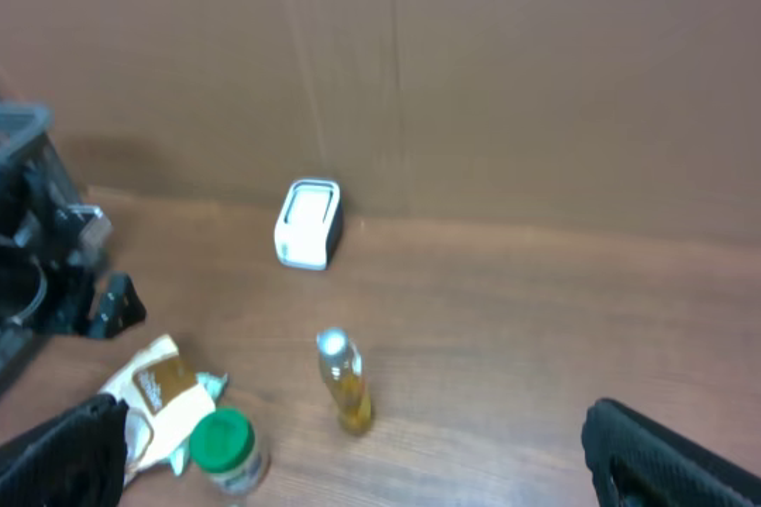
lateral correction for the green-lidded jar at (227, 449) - Left.
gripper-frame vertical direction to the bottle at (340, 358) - Down.
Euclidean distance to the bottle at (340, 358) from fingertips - 368 mm.
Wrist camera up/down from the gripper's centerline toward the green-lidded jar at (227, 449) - Down.
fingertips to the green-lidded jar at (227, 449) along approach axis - 272 mm.
